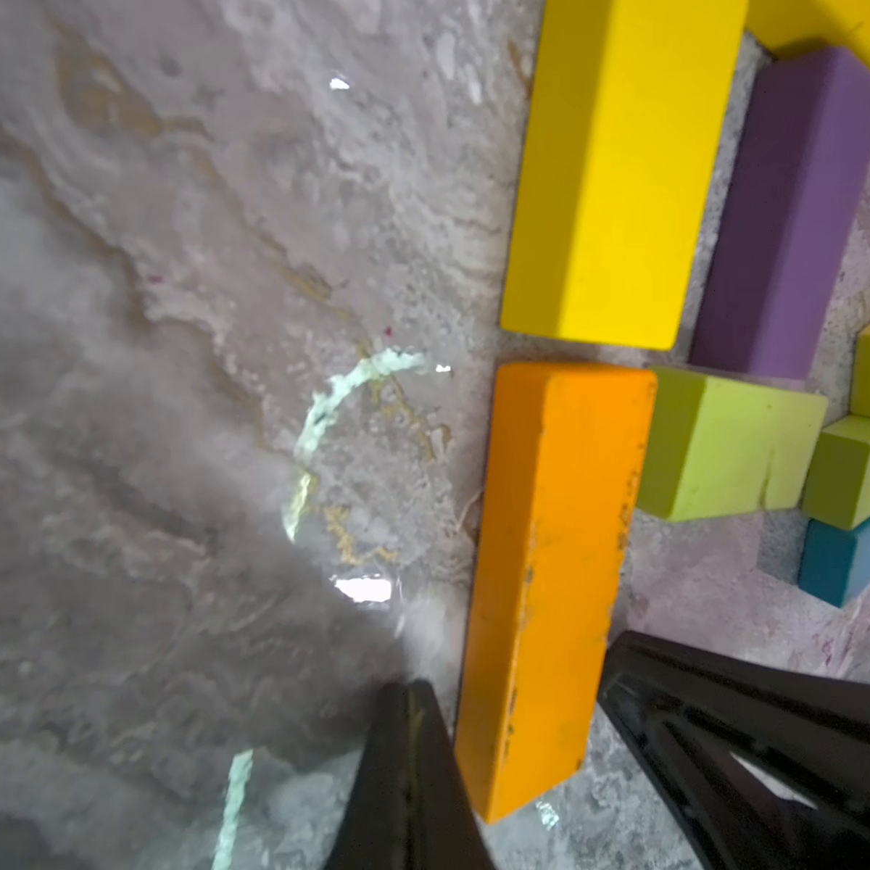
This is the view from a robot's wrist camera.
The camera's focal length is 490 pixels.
Query: Quick check: width of the purple block near (779, 219)? No need to be exact. Reply in plain English.
Result: For the purple block near (779, 219), the width is 3 cm.
Query: How far are the purple block near (779, 219) and the lime green block near (726, 445) from each other? No need to be exact. Reply in plain English.
Result: The straight-line distance between the purple block near (779, 219) and the lime green block near (726, 445) is 5 cm.
Query: Let me know the depth of the purple block near (779, 219). No need to be exact. Reply in plain English.
Result: The purple block near (779, 219) sits 10 cm from the camera.
